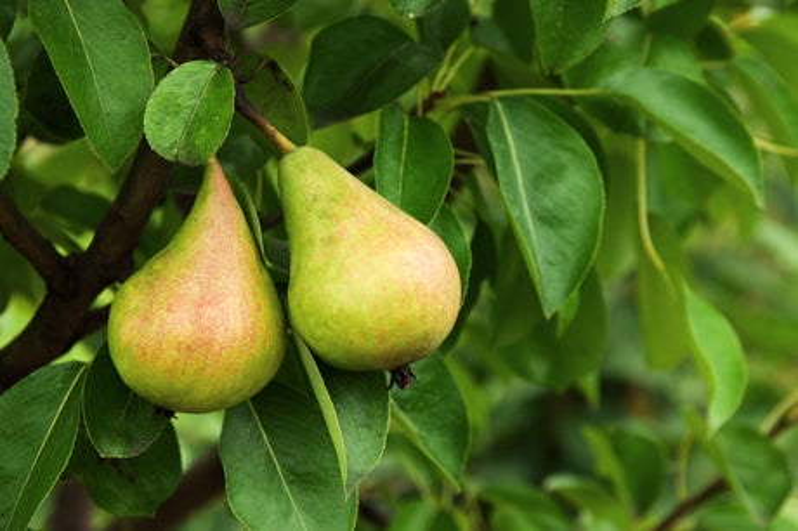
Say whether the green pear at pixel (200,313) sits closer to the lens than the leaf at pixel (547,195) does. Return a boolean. true
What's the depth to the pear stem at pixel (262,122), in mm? 611
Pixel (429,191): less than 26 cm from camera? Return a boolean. false
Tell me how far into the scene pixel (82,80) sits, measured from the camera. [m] 0.59
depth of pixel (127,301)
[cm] 58
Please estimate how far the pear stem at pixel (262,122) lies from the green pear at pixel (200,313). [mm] 85
